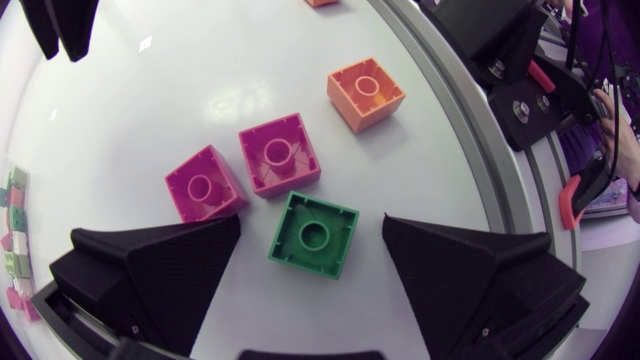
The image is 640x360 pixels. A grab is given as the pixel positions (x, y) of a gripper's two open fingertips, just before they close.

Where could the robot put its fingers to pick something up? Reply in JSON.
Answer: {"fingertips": [[315, 63], [407, 152]]}

